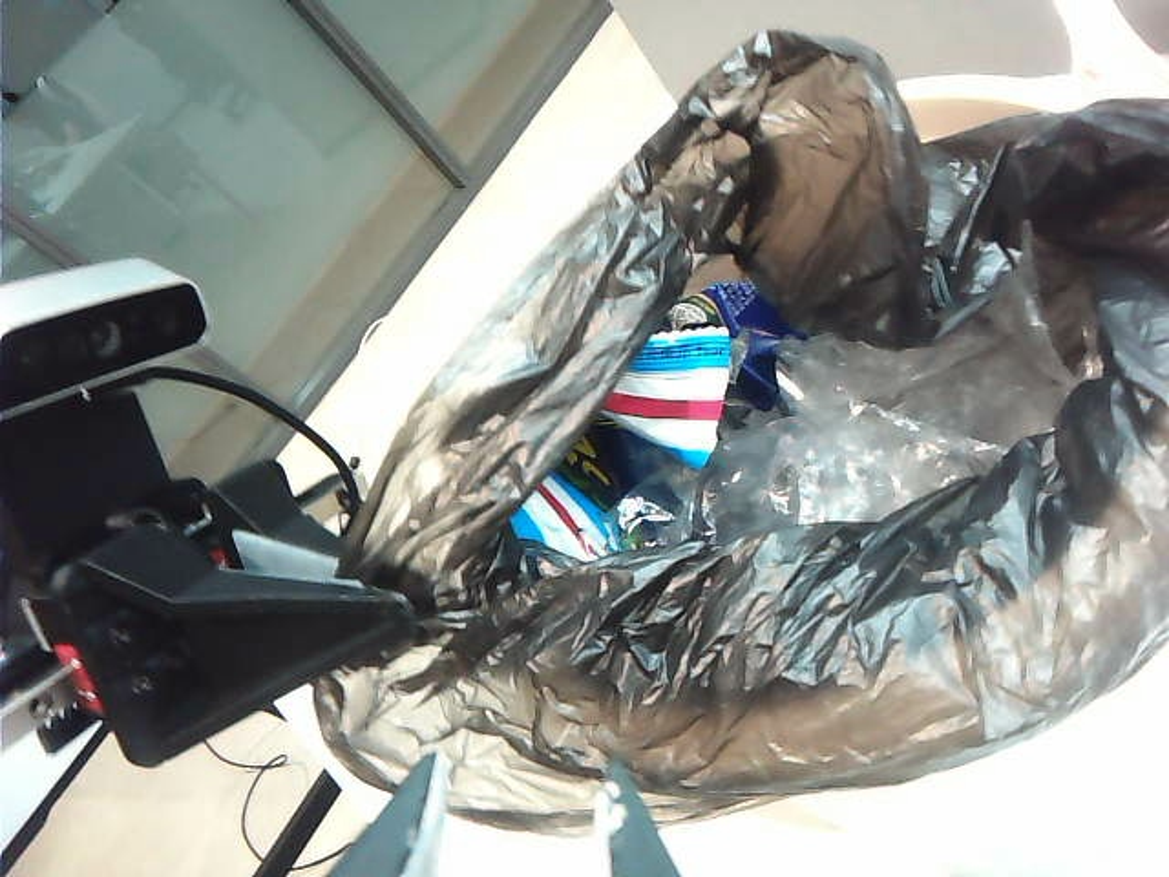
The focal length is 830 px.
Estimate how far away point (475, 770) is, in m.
0.21
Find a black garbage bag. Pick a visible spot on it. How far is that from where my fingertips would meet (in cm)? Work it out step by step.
Where the fingertips would meet: pixel (517, 759), depth ≈ 9.6 cm
Black garbage bag: pixel (769, 658), depth ≈ 17.0 cm
Ahead = object depth - fingertip depth = 17.0 - 9.6 = 7.4 cm
Right of the fingertips ≈ 4.5 cm
Down from the fingertips ≈ 0.8 cm
Distance = sqrt(ahead^2 + right^2 + down^2) = sqrt(7.4^2 + 4.5^2 + 0.8^2) = 8.7 cm
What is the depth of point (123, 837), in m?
2.06
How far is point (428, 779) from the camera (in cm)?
8.8
